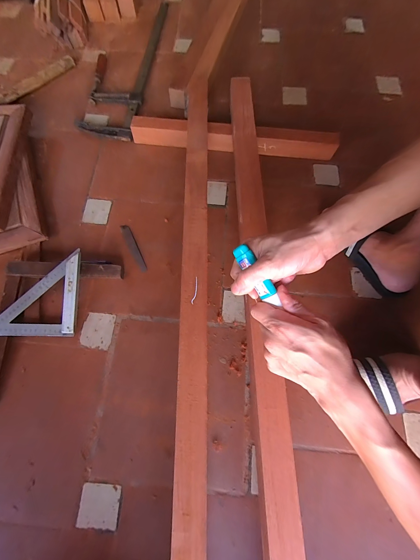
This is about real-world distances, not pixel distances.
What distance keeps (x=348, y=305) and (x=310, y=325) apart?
1.110 ft

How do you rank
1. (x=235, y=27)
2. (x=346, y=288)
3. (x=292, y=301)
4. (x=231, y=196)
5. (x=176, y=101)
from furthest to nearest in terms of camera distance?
(x=235, y=27) > (x=176, y=101) > (x=231, y=196) > (x=346, y=288) > (x=292, y=301)

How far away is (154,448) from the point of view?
431mm

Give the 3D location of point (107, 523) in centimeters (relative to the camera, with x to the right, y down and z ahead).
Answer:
(-18.1, 42.7, 39.9)

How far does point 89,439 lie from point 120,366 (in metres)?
0.140

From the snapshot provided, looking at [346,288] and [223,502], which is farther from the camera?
[346,288]

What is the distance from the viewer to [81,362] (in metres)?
0.477

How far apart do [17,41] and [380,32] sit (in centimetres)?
136.9

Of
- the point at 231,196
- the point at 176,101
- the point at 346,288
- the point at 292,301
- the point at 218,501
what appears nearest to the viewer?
the point at 292,301

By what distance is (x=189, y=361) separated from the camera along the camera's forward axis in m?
0.389

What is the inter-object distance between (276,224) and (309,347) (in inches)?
16.08

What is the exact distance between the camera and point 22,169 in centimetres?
57.5

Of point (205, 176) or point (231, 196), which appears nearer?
point (205, 176)

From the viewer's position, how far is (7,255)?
0.544 m

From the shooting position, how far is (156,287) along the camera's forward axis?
0.533 meters

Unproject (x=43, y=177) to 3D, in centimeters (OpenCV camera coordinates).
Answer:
(-45.8, -28.1, 61.1)

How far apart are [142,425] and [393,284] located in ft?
1.931

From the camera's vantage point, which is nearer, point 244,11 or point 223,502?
point 223,502

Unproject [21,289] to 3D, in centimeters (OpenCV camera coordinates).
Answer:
(-42.2, 2.0, 49.8)

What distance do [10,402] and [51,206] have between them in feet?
1.512

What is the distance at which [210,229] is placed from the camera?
57.8 centimetres

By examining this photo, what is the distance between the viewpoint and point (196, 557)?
0.312 metres

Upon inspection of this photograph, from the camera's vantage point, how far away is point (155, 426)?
1.430 feet
